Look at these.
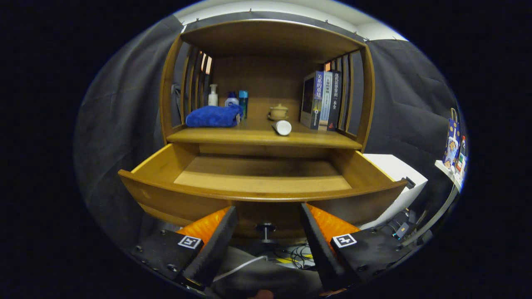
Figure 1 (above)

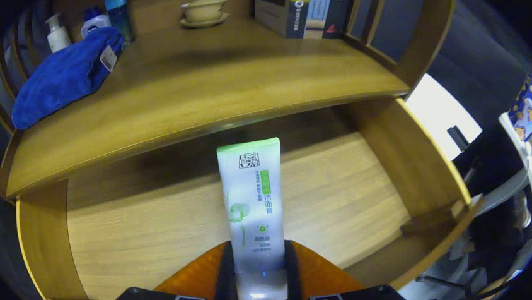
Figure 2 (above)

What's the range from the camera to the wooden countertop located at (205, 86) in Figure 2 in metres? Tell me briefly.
Around 0.189 m.
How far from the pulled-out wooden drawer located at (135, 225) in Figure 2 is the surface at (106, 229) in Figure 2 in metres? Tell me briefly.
About 0.054 m, straight-line.
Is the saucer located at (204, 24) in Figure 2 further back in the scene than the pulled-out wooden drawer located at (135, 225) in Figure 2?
Yes
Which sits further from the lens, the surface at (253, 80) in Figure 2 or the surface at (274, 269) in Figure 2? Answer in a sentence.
I'd go with the surface at (253, 80) in Figure 2.
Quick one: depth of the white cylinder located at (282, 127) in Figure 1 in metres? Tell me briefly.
Estimated at 0.333 m.
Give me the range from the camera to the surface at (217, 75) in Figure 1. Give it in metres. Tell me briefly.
Depth: 0.522 m.
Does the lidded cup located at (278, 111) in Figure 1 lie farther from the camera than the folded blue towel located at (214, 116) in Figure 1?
Yes
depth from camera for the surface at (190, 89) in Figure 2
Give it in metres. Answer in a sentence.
That's 0.185 m.
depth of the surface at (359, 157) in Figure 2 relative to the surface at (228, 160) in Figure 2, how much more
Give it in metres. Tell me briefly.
By about 0.170 m.
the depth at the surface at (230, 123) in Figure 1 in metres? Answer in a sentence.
Its depth is about 0.395 m.
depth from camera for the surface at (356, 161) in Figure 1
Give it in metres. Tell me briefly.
Approximately 0.317 m.
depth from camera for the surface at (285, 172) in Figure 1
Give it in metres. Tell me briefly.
Somewhere near 0.393 m.
